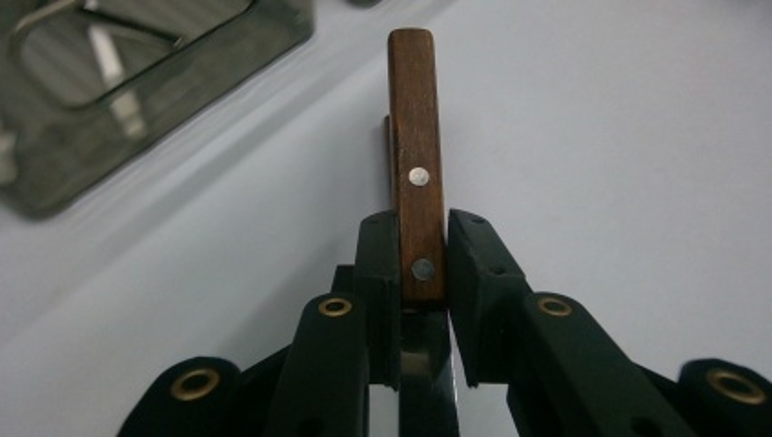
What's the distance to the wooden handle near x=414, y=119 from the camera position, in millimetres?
98mm

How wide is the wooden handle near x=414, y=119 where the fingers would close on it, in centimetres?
1.1cm

